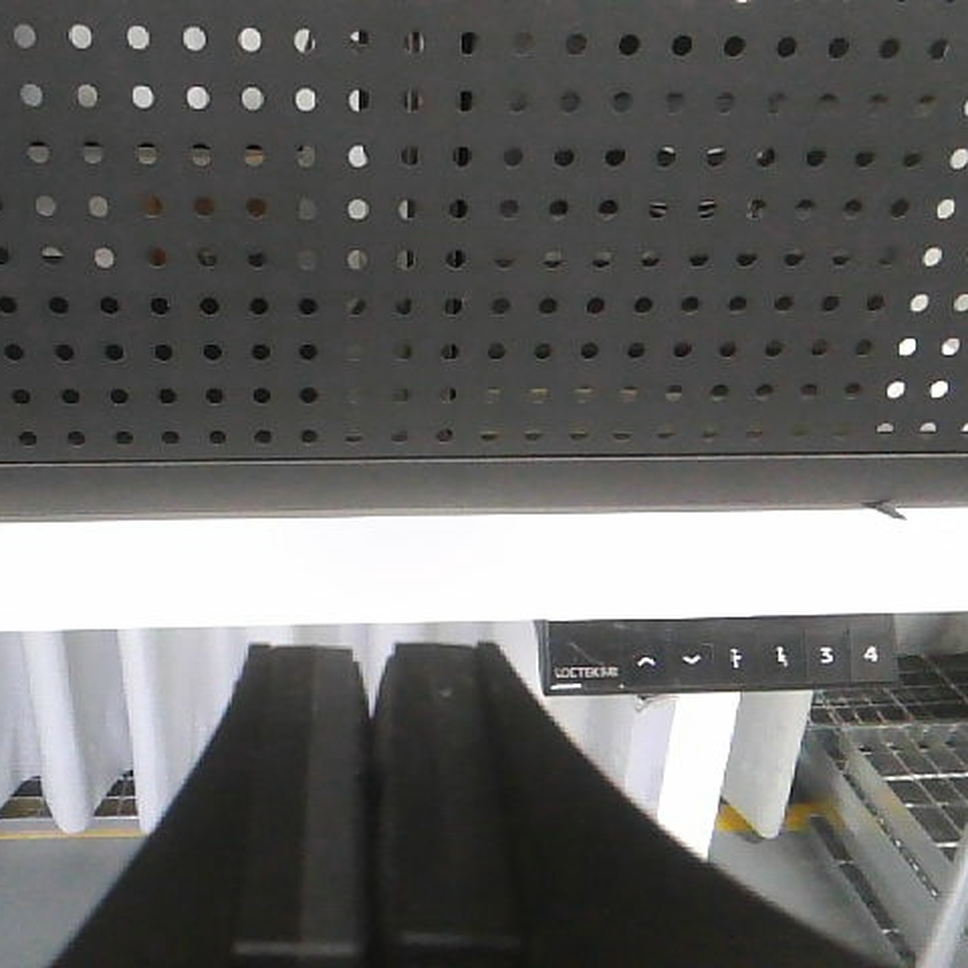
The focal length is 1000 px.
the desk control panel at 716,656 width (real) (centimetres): 2.6
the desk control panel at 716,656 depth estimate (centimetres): 36.4
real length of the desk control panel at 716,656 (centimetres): 13.7
